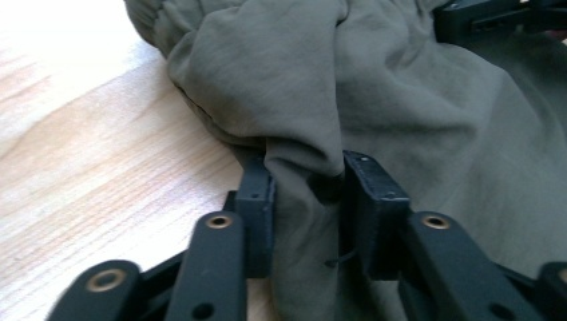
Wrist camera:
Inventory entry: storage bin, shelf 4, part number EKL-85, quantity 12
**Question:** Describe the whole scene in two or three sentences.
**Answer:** Two black gripper fingers close around a bunched fold of dark grey-green cloth. The cloth lies on a pale surface with a wood grain, which shows on the left. Another black object is partly visible at the top right, by the cloth.

**Question:** Pick the farther one: the surface at x=119, y=30 or the fabric at x=301, y=100.
**Answer:** I think the surface at x=119, y=30.

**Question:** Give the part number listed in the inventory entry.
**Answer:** The part number is EKL-85.

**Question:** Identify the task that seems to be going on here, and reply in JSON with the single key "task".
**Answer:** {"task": "gripping and handling a piece of cloth, possibly to fold or move it"}

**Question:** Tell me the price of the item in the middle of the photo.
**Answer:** I can't tell its price from the photo.

